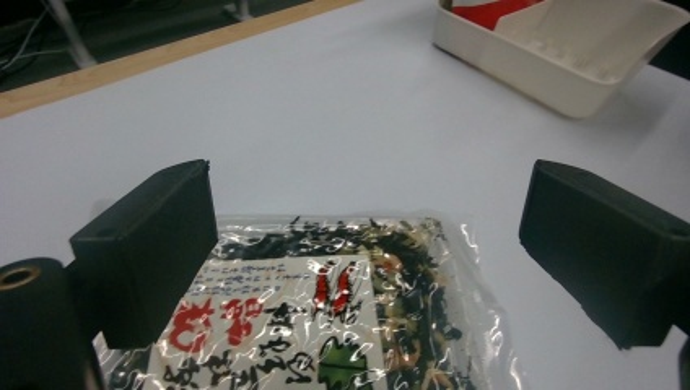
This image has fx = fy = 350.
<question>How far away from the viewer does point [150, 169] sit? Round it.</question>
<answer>about 29 centimetres</answer>
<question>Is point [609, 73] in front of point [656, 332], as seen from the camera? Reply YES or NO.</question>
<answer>NO</answer>
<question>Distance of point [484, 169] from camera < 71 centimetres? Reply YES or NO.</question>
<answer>YES</answer>
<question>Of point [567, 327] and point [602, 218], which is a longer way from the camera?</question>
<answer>point [567, 327]</answer>
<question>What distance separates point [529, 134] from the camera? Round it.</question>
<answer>about 36 centimetres</answer>
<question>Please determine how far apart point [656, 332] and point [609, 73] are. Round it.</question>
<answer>about 49 centimetres</answer>
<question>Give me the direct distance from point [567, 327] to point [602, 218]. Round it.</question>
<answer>about 21 centimetres</answer>
